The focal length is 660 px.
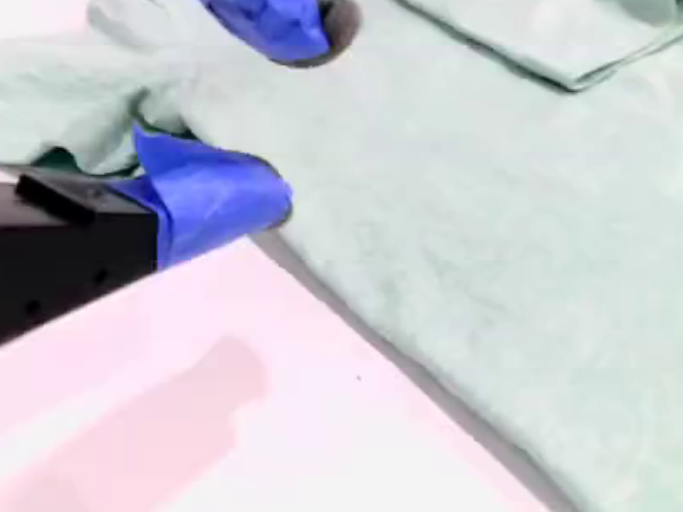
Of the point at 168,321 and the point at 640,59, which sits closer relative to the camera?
the point at 168,321

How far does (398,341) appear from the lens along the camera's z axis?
138 mm

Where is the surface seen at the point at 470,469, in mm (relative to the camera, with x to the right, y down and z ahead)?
(23, 38, 121)

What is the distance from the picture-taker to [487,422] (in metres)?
0.13

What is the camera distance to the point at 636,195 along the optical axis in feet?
0.54

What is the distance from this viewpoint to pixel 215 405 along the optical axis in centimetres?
13.0

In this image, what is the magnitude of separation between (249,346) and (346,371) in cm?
2.1

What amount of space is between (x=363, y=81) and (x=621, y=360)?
0.10 m

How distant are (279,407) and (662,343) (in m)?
0.08

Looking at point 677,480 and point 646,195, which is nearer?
point 677,480

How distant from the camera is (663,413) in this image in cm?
12.7

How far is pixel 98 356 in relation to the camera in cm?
13.8

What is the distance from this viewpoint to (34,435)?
12.6cm

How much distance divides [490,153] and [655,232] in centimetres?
4.4

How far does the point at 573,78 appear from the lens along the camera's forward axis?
0.626ft

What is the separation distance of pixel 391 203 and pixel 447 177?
0.02 meters

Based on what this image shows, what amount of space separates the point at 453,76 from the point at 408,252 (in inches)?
2.80

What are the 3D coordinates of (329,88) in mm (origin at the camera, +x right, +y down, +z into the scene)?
(-3, -49, 189)

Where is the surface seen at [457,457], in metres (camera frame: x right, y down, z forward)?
(0.021, 0.036, 0.123)

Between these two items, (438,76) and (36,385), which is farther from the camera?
(438,76)

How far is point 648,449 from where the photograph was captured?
12.3cm
